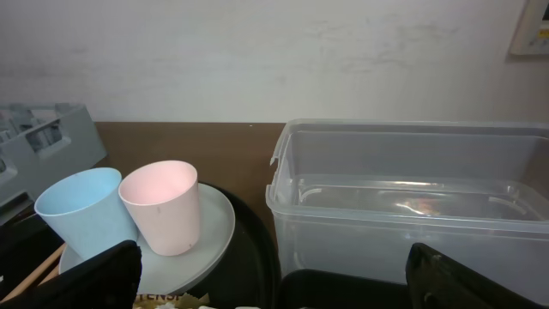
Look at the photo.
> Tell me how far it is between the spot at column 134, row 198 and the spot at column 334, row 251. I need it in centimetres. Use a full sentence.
The Euclidean distance from the spot at column 134, row 198 to the spot at column 334, row 251 measures 18.8 cm.
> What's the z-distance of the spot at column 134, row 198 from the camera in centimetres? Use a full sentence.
The spot at column 134, row 198 is at a depth of 26.1 cm.
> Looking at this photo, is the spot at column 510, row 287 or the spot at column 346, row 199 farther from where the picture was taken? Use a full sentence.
Given the spot at column 510, row 287 and the spot at column 346, row 199, the farther one from the lens is the spot at column 346, row 199.
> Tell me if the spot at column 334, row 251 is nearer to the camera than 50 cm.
yep
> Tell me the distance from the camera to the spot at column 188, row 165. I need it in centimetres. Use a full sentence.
Seen from the camera, the spot at column 188, row 165 lies at a depth of 28.5 cm.
